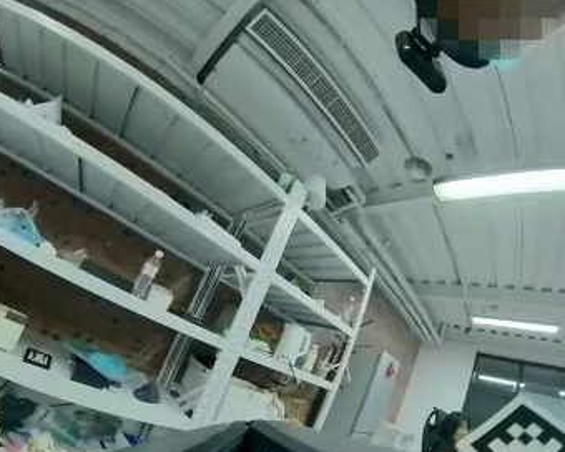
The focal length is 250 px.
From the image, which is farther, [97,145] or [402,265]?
[402,265]

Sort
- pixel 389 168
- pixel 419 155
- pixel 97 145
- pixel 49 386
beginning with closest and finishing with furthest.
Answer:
pixel 49 386 → pixel 97 145 → pixel 419 155 → pixel 389 168

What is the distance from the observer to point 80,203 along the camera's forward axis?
117.8 cm

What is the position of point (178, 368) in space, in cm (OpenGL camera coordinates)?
(-63.9, -87.1, -129.5)

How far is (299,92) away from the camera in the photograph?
1.662 m

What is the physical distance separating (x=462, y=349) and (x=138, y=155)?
5442 millimetres

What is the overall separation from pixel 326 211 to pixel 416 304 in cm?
198.4

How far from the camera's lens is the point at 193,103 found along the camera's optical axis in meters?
1.815

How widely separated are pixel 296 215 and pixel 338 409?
6.089 feet

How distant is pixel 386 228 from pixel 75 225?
2.853 metres

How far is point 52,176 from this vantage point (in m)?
1.049

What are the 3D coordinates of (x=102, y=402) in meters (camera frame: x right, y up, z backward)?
(-0.659, -0.626, -0.615)

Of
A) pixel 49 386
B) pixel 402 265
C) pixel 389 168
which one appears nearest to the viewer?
pixel 49 386

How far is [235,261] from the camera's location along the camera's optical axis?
4.101 ft

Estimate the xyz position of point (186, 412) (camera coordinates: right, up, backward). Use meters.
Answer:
(-0.468, -0.935, -0.969)

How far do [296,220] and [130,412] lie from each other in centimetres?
127.7

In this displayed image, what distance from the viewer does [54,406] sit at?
70.2 cm

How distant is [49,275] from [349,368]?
2.523 metres

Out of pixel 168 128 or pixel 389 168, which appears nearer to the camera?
pixel 168 128

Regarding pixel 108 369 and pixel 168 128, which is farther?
pixel 168 128

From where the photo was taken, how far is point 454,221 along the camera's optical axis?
91.82 inches

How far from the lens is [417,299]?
312.6 cm

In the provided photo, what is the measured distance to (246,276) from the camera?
4.502 feet
